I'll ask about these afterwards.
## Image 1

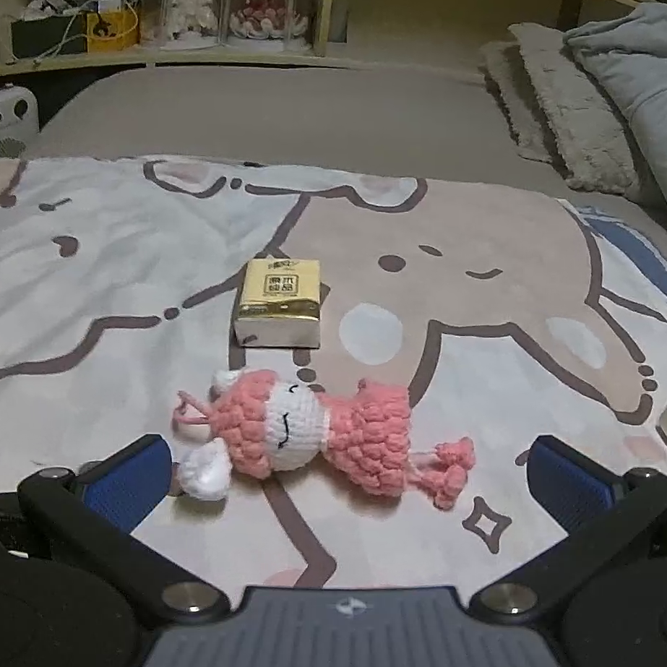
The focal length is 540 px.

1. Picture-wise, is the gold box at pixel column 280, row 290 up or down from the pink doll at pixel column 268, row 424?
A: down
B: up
B: up
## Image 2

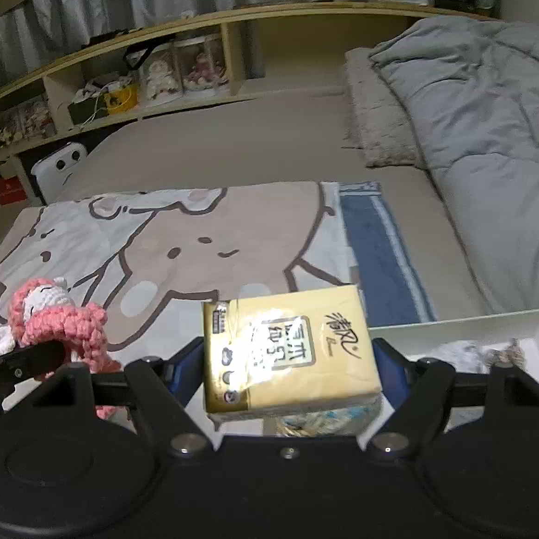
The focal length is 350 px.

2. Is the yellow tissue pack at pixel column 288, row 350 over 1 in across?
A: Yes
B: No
A: Yes
